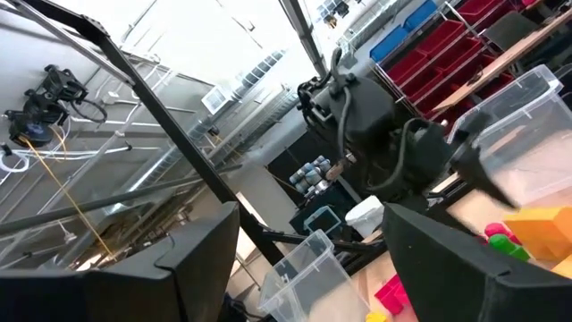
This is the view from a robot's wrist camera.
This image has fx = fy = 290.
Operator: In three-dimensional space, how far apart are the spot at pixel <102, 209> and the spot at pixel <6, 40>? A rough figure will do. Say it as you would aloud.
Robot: nine feet
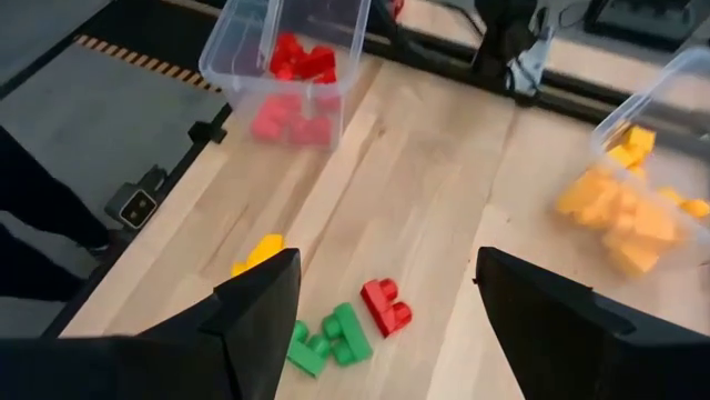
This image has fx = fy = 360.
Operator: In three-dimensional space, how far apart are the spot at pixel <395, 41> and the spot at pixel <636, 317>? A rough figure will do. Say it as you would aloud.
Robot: two feet
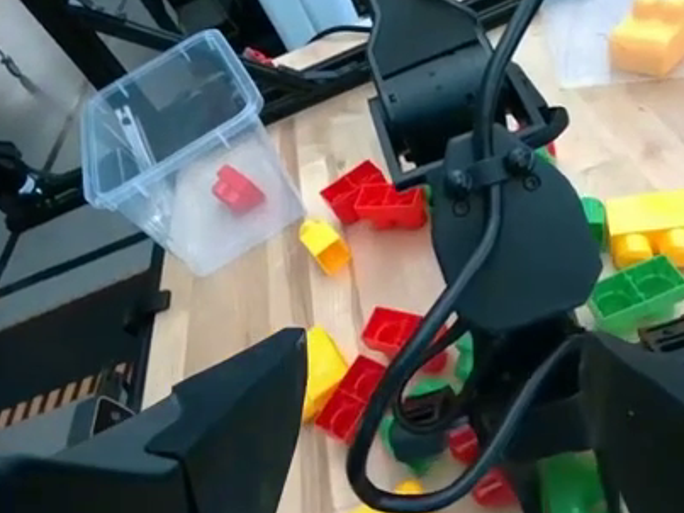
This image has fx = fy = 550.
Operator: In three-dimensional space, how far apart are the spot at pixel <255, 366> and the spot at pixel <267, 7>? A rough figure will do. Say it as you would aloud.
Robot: eight feet
